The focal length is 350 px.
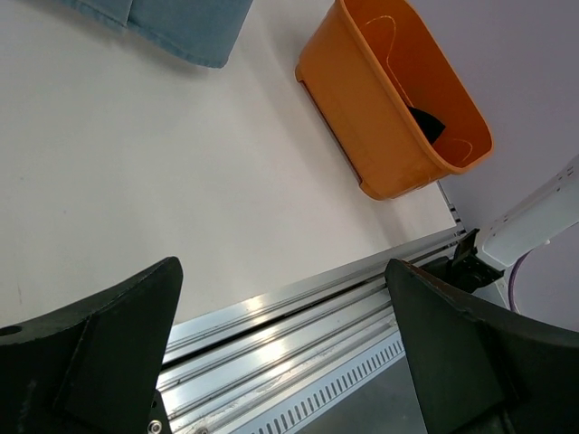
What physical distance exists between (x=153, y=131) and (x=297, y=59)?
37.9 centimetres

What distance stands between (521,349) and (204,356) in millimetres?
390

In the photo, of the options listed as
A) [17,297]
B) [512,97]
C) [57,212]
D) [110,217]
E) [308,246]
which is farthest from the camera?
[512,97]

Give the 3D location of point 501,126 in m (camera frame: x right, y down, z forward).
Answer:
(0.487, -0.218, 0.807)

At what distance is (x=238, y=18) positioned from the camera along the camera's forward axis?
0.435 meters

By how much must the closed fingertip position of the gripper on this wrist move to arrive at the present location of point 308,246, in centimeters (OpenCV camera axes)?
(3.0, 2.1, 40.2)

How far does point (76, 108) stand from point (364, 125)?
433 millimetres

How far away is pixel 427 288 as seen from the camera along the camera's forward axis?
0.108 m

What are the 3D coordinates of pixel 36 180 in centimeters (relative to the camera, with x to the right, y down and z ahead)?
(-27.2, -4.3, 37.3)

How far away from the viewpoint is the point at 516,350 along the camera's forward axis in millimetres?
66

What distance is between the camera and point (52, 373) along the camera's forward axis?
6.7 cm

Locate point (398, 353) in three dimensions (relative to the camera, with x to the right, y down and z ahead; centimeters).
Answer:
(17.6, 21.6, 57.2)

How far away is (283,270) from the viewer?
50.8 cm

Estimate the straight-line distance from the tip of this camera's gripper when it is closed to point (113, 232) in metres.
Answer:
0.319

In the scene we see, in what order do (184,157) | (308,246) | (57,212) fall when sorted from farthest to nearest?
(308,246) → (184,157) → (57,212)

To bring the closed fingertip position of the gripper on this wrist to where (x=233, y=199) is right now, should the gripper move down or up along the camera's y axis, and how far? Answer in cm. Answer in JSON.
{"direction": "up", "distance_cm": 5.0}

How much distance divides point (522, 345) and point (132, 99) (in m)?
0.517

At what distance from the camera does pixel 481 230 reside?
563 mm

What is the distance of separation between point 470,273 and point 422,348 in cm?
51.7

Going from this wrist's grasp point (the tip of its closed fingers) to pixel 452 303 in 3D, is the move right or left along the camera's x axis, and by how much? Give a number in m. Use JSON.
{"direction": "right", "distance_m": 0.045}

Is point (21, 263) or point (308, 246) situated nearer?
point (21, 263)

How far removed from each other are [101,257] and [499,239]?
0.526 m

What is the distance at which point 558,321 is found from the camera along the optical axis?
781mm

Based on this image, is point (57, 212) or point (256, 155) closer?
point (57, 212)

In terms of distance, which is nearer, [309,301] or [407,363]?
[309,301]

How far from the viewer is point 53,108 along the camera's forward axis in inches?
16.19

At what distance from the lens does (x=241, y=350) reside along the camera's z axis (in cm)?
42.9
